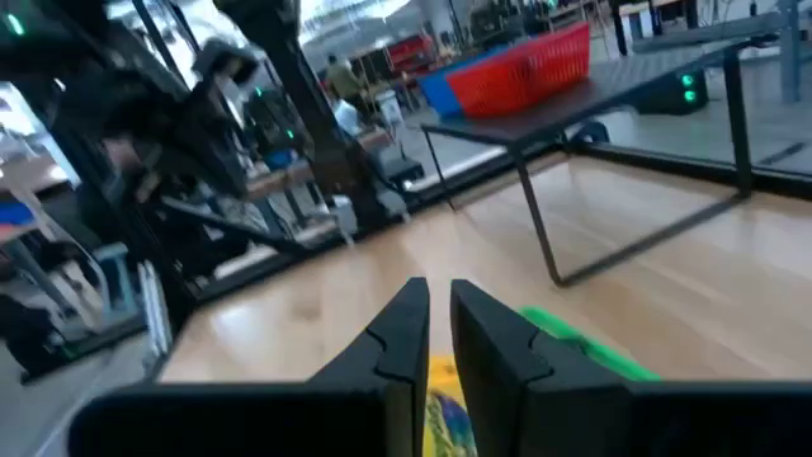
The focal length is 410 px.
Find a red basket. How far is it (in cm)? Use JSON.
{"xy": [503, 84], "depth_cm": 44.1}
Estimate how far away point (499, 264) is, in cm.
48.0
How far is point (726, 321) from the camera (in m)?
0.292
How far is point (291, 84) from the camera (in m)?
0.624
